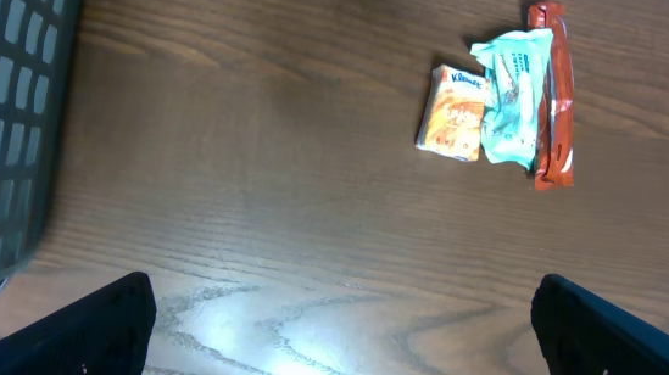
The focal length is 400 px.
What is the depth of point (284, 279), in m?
0.338
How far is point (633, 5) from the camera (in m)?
0.401
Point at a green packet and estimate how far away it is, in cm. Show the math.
Pixel: (514, 56)
Opposite edges: (494, 162), (513, 32)
Size in the image = √((513 − 494)² + (162 − 32)²) = 131 px
Physical size ≈ 11.4 cm
Distance from the camera = focal length × physical size ÷ size in the image = 400 × 11.4 ÷ 131 = 34.8 cm
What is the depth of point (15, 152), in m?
0.268
